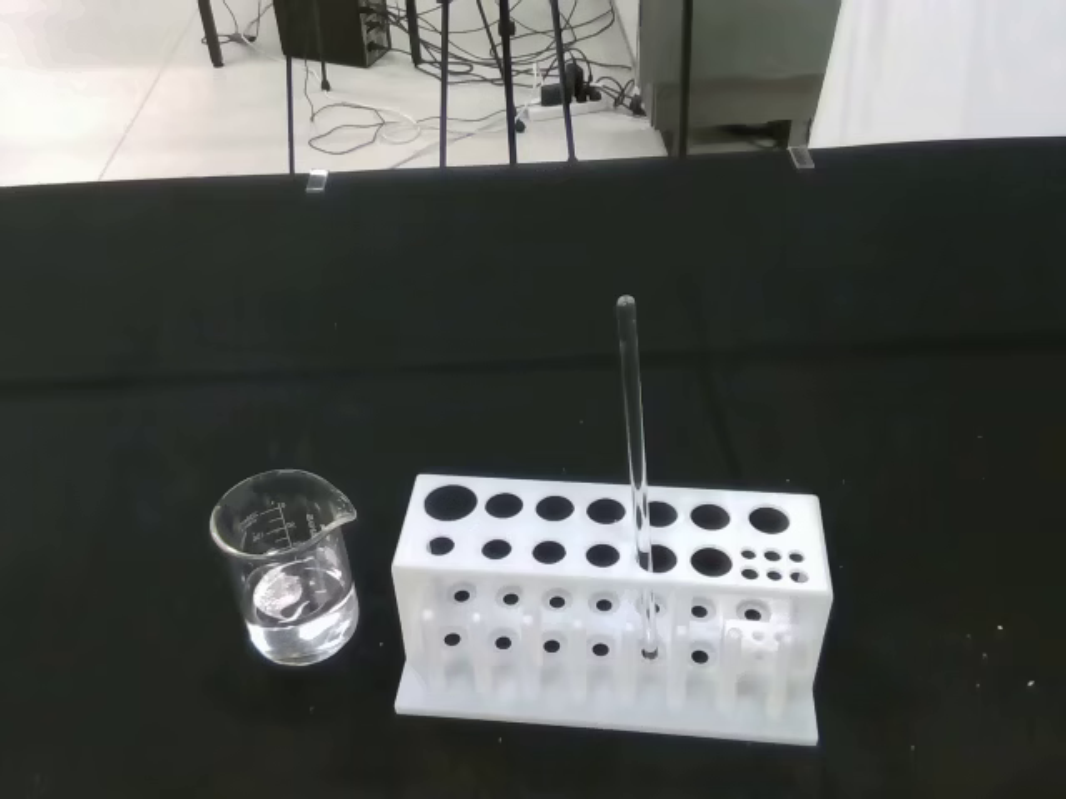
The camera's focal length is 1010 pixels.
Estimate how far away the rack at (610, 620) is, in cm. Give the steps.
Real size ≈ 22.6 cm
Edge pixels: (392, 562), (832, 596)
Size in pixels = √((832 − 392)² + (596 − 562)²) = 441 px
Distance from the camera = focal length × real size / size in pixels = 1010 × 22.6 / 441 = 51.8 cm
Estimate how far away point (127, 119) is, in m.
2.87
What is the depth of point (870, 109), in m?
1.72
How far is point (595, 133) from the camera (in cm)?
273.4
